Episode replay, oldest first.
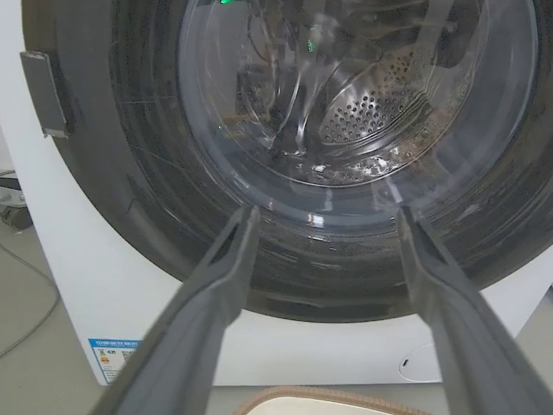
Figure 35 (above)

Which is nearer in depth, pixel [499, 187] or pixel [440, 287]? Pixel [440, 287]
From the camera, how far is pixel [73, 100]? 0.278m
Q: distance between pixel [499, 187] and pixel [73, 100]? 0.378m
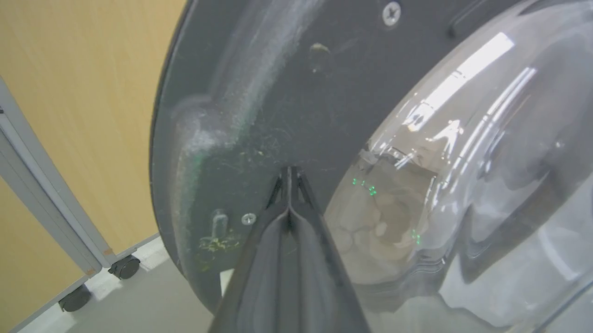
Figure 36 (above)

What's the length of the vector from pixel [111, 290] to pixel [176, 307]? 0.186m
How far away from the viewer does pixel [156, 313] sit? 0.541m
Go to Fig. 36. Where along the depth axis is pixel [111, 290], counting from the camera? 0.572m
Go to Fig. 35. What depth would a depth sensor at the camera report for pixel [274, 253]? 0.369m
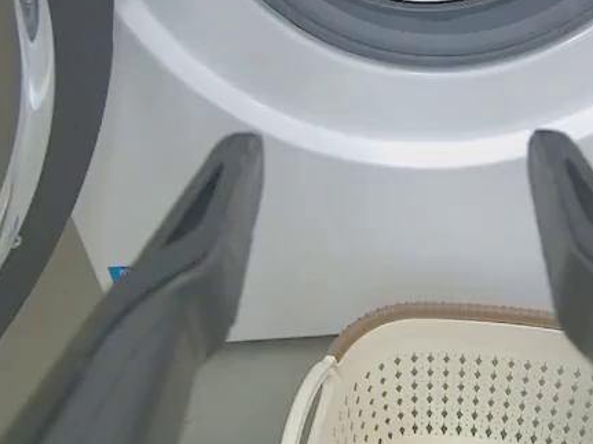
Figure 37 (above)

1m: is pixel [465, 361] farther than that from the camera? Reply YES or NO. NO
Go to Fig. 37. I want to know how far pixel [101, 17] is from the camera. 0.409m
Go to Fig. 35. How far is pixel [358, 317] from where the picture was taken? 0.394m
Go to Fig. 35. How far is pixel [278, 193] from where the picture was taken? 0.386m
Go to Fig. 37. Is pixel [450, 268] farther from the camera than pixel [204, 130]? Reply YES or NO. YES
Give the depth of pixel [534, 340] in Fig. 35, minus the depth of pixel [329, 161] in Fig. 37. 0.117m
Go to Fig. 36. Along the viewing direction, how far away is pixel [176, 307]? 0.557m
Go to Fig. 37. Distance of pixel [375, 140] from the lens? 0.527m
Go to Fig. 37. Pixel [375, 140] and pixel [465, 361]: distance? 0.191m
